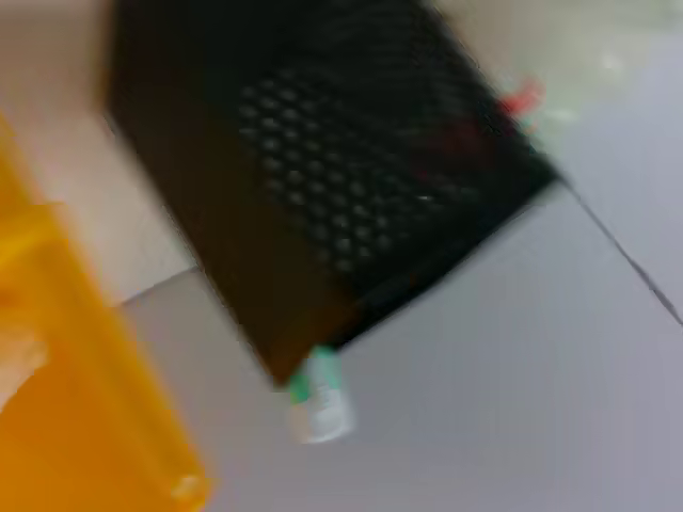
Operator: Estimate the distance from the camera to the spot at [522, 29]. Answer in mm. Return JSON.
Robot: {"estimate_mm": 319}
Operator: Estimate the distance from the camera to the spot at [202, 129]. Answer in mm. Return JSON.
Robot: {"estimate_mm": 162}
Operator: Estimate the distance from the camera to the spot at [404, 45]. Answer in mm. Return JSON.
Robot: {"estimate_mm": 168}
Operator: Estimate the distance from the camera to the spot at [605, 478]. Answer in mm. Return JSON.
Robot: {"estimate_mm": 417}
